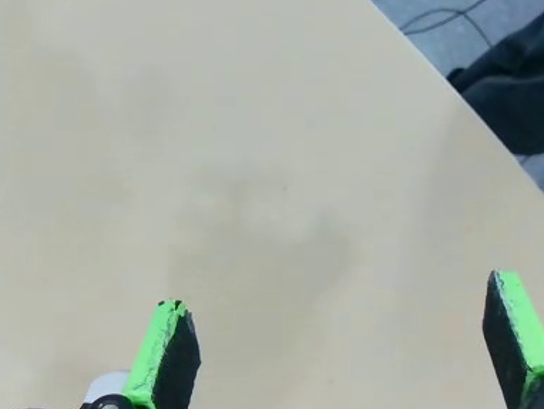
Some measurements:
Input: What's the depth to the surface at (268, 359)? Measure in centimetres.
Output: 48.3 cm.
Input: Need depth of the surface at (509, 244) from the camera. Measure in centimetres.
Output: 51.8 cm.
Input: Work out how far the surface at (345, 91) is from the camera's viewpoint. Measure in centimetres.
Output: 50.8 cm.
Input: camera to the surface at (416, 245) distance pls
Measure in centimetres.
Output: 50.6 cm.
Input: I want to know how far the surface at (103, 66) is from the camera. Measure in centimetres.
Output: 48.1 cm.
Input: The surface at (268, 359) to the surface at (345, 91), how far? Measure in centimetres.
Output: 27.6 cm.
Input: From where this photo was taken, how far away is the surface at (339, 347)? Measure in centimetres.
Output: 49.1 cm.
